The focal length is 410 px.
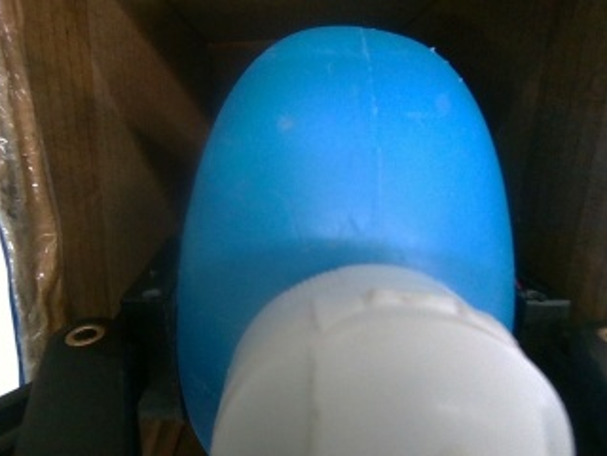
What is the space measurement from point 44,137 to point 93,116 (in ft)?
0.060

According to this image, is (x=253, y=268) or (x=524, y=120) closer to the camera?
(x=253, y=268)

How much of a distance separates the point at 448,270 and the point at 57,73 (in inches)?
3.03

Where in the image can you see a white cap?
(384, 371)

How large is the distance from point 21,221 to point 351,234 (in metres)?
0.053

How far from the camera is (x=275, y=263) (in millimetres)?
71

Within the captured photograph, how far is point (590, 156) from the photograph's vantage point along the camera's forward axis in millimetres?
76

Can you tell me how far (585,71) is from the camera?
77 millimetres

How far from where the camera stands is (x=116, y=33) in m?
0.091

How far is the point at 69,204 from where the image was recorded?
0.073 meters

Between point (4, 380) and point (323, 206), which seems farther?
point (4, 380)

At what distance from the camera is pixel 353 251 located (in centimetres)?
7.0

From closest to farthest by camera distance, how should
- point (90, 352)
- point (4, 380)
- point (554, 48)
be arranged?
point (90, 352), point (554, 48), point (4, 380)

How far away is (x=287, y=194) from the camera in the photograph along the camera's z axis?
0.231 ft

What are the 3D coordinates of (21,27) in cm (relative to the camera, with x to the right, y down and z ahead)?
(-4.3, -3.0, 6.0)

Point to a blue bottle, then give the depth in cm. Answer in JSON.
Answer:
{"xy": [355, 171], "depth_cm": 7.0}

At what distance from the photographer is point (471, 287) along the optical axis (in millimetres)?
77

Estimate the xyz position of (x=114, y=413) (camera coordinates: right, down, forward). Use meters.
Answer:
(-0.027, 0.026, 0.056)

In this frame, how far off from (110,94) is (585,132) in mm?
96
